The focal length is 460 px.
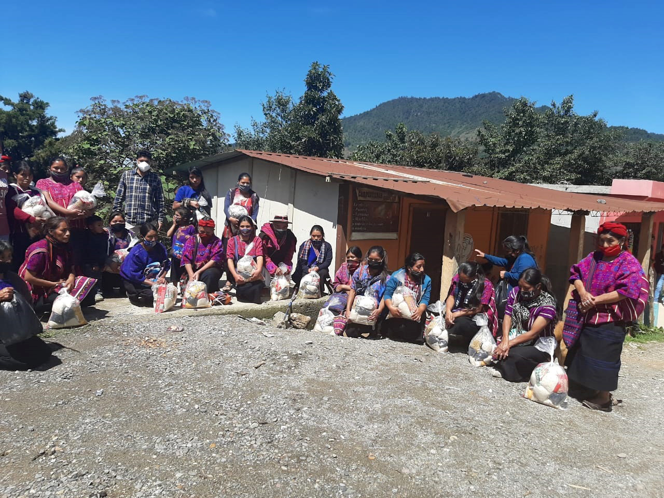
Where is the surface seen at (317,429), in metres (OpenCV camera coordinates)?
(-0.11, 1.36, 3.47)

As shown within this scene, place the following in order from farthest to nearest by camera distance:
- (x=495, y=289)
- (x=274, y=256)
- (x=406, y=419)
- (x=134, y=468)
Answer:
(x=274, y=256), (x=495, y=289), (x=406, y=419), (x=134, y=468)

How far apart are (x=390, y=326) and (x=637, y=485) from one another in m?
3.22

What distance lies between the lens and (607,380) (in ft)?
14.2

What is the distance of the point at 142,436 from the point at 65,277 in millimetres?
2874

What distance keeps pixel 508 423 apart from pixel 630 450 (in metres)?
0.95

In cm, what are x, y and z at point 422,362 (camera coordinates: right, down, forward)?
(100, 126, 512)

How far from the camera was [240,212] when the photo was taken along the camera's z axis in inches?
291

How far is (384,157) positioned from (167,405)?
2099 cm

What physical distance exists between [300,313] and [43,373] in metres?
3.49

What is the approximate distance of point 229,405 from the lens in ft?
12.3

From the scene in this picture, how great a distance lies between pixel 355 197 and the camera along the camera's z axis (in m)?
7.70

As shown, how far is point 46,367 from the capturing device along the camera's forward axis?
4152mm

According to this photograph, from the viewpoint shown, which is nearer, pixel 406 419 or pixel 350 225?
pixel 406 419

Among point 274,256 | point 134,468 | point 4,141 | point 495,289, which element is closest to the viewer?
point 134,468

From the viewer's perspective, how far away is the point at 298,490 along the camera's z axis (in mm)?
2770

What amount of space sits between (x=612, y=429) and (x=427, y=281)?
2467 millimetres

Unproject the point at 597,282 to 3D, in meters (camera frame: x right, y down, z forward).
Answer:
(2.53, 0.32, 4.40)

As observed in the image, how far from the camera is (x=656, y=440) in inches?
156

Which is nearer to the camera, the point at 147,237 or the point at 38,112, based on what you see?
the point at 147,237

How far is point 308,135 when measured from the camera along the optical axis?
19.2 metres

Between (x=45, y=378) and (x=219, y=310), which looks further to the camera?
(x=219, y=310)

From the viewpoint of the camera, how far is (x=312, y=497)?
2.73 metres
